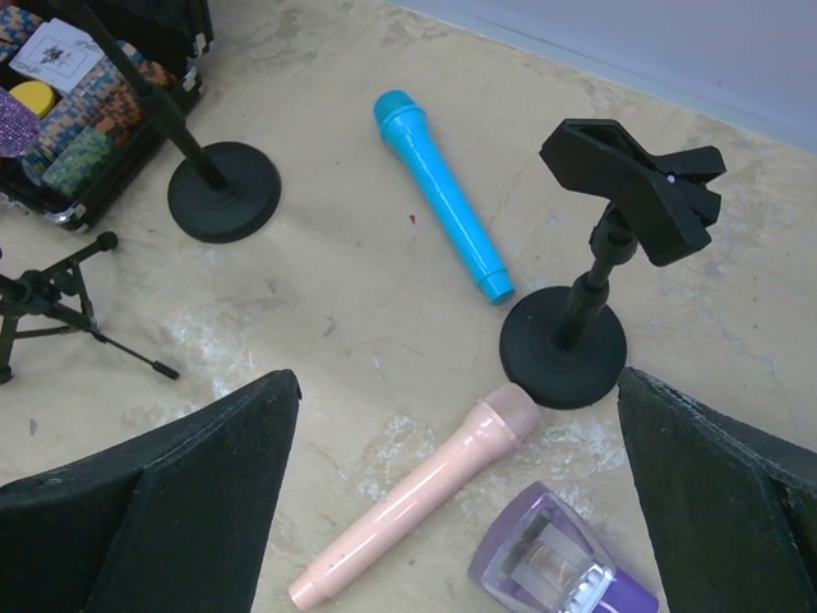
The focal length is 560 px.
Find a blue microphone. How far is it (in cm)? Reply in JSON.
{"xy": [400, 115], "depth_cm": 52.6}
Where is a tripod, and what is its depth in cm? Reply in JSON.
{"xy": [31, 294], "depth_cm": 41.6}
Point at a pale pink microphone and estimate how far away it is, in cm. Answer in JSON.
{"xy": [504, 415], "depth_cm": 42.8}
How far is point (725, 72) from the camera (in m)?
0.56
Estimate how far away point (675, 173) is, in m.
0.23
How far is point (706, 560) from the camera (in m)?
0.10
